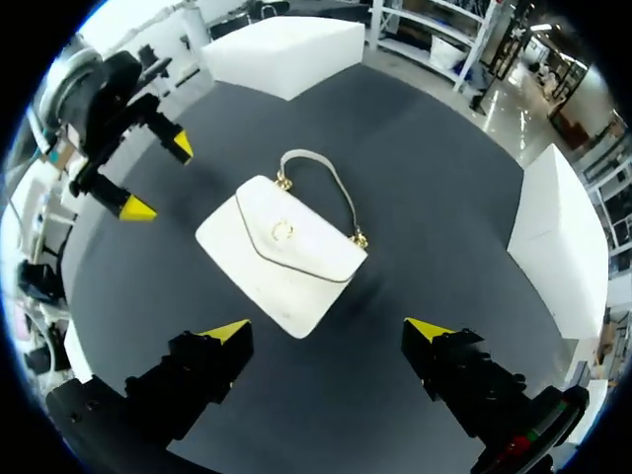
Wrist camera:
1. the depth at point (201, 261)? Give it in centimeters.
Roughly 30.0 centimeters from the viewpoint.
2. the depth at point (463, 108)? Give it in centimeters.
Depth: 129.0 centimeters.
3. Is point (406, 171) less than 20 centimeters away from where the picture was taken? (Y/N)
N.
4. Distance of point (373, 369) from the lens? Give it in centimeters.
Depth: 25.3 centimeters.
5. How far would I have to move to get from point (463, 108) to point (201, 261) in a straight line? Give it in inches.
Somewhere around 85.3 inches.
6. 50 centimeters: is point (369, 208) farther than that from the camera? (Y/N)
N.
